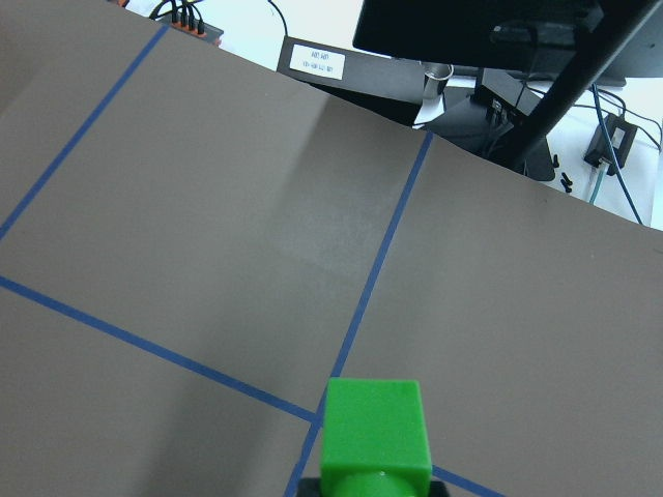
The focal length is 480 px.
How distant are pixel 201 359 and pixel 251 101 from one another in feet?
1.130

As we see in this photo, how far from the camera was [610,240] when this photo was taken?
0.642 metres

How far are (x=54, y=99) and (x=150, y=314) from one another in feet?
1.024

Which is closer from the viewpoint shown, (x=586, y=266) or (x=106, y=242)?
(x=106, y=242)

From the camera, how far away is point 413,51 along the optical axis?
0.661m

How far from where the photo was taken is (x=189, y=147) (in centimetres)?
60.4

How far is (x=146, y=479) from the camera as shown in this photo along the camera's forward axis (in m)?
0.457

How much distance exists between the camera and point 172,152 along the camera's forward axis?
0.598 meters

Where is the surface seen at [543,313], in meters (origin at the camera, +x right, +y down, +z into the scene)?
(0.258, 0.081, 0.586)

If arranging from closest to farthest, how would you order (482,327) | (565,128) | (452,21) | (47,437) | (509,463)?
(47,437), (509,463), (482,327), (452,21), (565,128)

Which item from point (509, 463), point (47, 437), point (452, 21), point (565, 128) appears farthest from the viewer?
point (565, 128)

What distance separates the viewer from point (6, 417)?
0.459 metres

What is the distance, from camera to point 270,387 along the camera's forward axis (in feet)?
1.660

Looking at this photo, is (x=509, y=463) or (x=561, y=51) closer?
(x=509, y=463)

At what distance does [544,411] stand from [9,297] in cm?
59.4

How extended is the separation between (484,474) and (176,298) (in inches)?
14.94

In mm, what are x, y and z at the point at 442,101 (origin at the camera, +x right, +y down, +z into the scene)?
(187, -247, 816)

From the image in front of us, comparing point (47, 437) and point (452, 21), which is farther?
point (452, 21)

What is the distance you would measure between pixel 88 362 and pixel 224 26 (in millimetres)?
603

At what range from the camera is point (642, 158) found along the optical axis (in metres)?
0.830

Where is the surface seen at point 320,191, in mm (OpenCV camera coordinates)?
(-15, -71, 607)

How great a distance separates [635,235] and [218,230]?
0.554 meters

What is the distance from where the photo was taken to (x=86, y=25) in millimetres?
654
